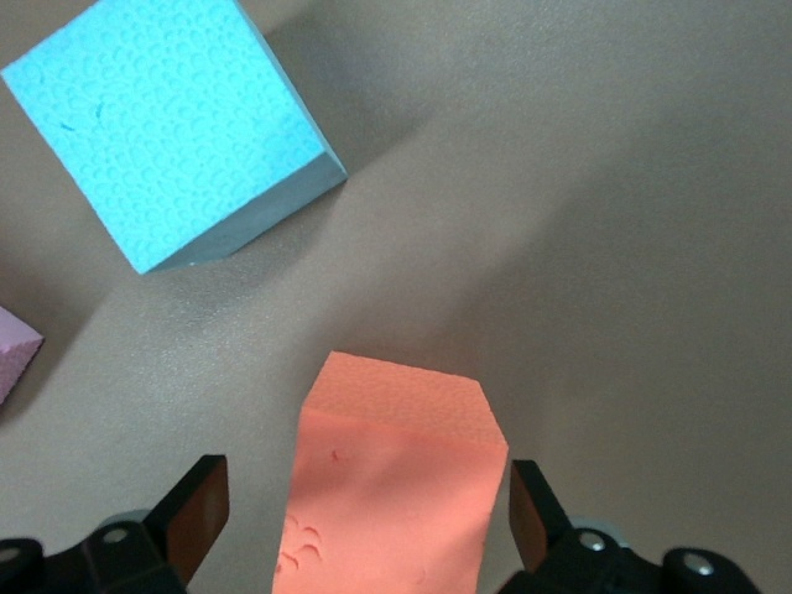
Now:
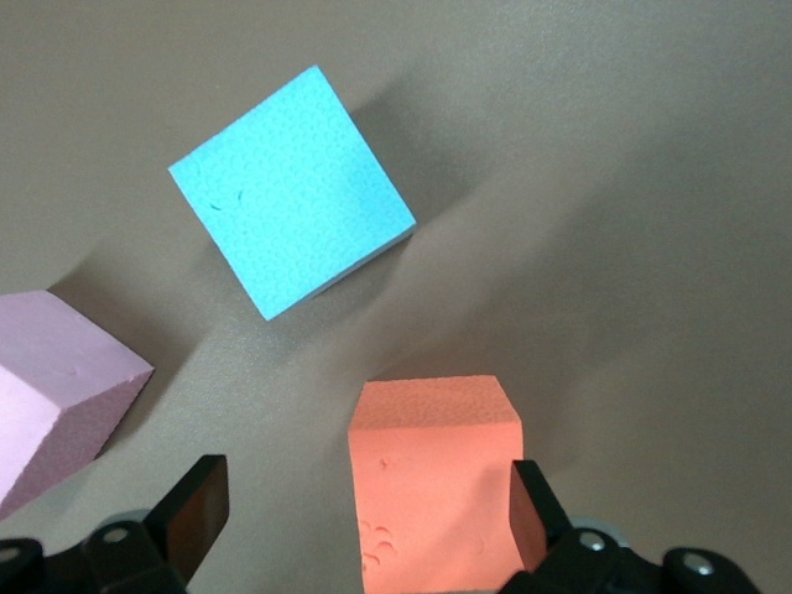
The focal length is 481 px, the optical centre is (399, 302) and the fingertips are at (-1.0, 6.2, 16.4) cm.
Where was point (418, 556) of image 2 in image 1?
[346, 570]
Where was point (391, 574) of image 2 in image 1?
[308, 583]
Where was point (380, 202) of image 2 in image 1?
[279, 123]
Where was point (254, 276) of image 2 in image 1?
[122, 218]
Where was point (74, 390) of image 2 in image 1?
out of view
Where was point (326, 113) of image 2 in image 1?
[206, 3]
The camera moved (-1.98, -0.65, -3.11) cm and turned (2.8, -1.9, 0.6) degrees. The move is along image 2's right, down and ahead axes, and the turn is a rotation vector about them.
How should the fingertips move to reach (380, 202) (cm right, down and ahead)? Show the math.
Match in image 1: (279, 123)
Lens distortion: small
Without the rotation = (279, 123) rotated by (-2.8, 1.9, -0.6) degrees = (296, 152)
Parallax in x = 296 − 380 = -84 px
Pixels from centre = 296 − 399 = -103 px
Depth = (focal length × move right − pixels from centre × move ahead) / parallax = (481 × (-1.98) − (-103) × (-3.11)) / (-84) = (-952.38 − 320.33) / (-84) = -1272.71 / (-84) = 15.2 cm
Right of the camera = (x − centre x) × depth / focal length = (380 − 399) × 15.2 / 481 = -0.6 cm
Down from the camera = (y − centre y) × depth / focal length = (202 − 302) × 15.2 / 481 = -3.2 cm
From the fingertips = (right, down, depth) − fingertips = (-0.6, -3.2, 15.2) − (-1.0, 6.2, 16.4) = (0.4, -9.4, -1.2) cm
Between the fingers? no
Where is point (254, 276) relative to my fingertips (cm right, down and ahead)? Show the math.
Match in image 1: (122, 218)
Lens distortion: small
Without the rotation = (122, 218) rotated by (-2.8, 1.9, -0.6) degrees = (144, 246)
Parallax in x = 144 − 254 = -110 px
Pixels from centre = 144 − 399 = -255 px
Depth = (focal length × move right − pixels from centre × move ahead) / parallax = (481 × (-1.98) − (-255) × (-3.11)) / (-110) = (-952.38 − 793.05) / (-110) = -1745.43 / (-110) = 15.9 cm
Right of the camera = (x − centre x) × depth / focal length = (254 − 399) × 15.9 / 481 = -4.8 cm
Down from the camera = (y − centre y) × depth / focal length = (276 − 302) × 15.9 / 481 = -0.9 cm
From the fingertips = (right, down, depth) − fingertips = (-4.8, -0.9, 15.9) − (-1.0, 6.2, 16.4) = (-3.8, -7.1, -0.5) cm
Between the fingers? no
